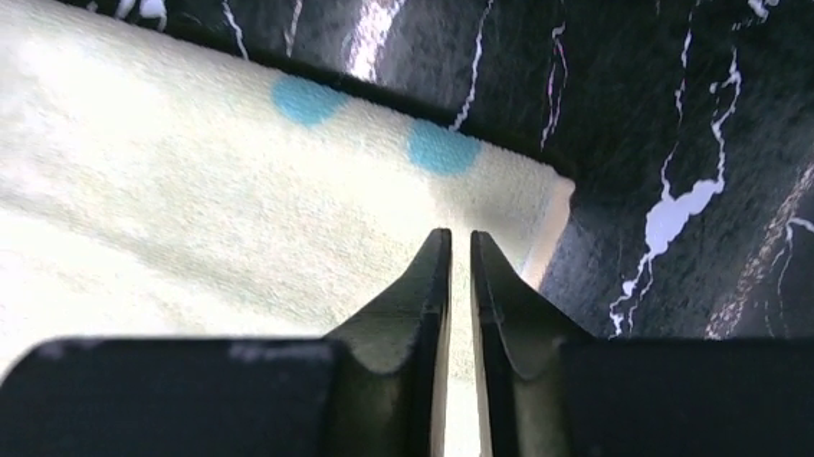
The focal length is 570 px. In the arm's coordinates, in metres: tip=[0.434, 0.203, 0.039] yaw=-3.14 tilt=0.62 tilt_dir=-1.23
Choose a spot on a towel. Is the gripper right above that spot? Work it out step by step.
Towel: pixel (193, 191)
Where the gripper would land: (479, 209)
Gap right in the image: about -0.099 m
Gap up in the image: about -0.001 m
Image right, in the arm's axes = (cos(yaw), sin(yaw)) = (cos(-3.14), sin(-3.14)) = (-1.000, -0.002)
Image up, in the arm's axes = (-sin(yaw), cos(yaw)) = (0.002, -1.000)
Move = gap right * image right + gap up * image up = -0.099 * (-1.000, -0.002) + (-0.001) * (0.002, -1.000) = (0.099, 0.001) m
Goal = tip + move = (0.434, 0.203) + (0.099, 0.001) = (0.533, 0.204) m
Distance to move = sqrt(0.099^2 + 0.001^2) = 0.099 m
Lined up (within 0.02 m)? 0.099 >= 0.02, so no
